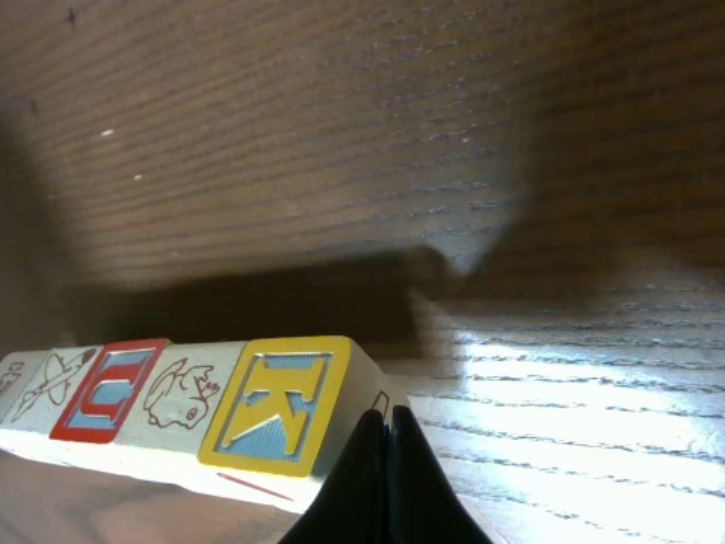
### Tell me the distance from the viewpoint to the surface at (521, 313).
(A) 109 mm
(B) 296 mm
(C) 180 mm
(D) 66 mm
(A)

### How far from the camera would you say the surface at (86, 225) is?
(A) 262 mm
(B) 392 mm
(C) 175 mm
(C)

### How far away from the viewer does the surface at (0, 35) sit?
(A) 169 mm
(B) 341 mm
(A)

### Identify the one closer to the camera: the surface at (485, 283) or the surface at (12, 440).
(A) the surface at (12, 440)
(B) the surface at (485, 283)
(B)

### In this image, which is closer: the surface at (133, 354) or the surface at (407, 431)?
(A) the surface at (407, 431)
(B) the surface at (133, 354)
(A)

